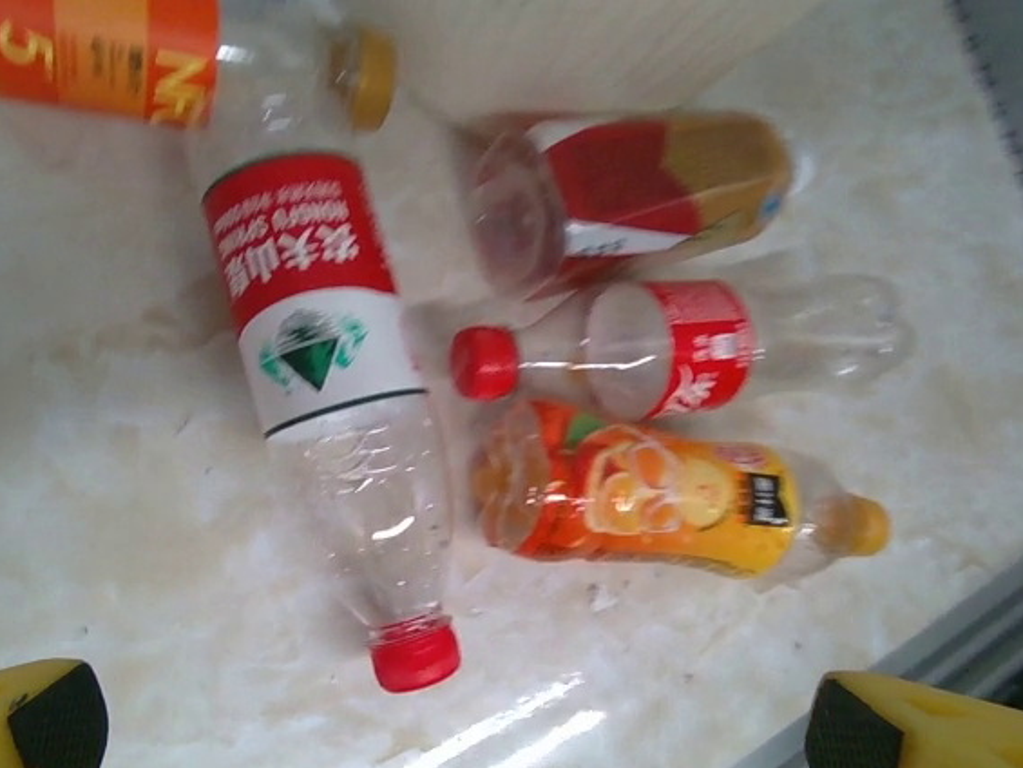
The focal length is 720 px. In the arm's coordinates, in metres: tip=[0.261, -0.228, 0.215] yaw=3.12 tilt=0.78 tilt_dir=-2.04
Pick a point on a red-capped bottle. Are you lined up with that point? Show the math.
Red-capped bottle: at (326, 364)
Where the gripper would land if lowered vertically: (245, 639)
Gap right in the image ≈ 0.010 m
Gap up in the image ≈ 0.090 m
Image right, in the arm's axes = (cos(yaw), sin(yaw)) = (cos(3.12), sin(3.12)) = (-1.000, 0.022)
Image up, in the arm's axes = (-sin(yaw), cos(yaw)) = (-0.022, -1.000)
Move = gap right × image right + gap up × image up = 0.010 × (-1.000, 0.022) + 0.090 × (-0.022, -1.000) = (-0.012, -0.090) m
Goal = tip + move = (0.261, -0.228) + (-0.012, -0.090) = (0.249, -0.318) m
Length of the move = √((-0.012)² + (-0.090)²) = 0.091 m
Lined up (within 0.02 m)? 0.091 ≥ 0.02, so no
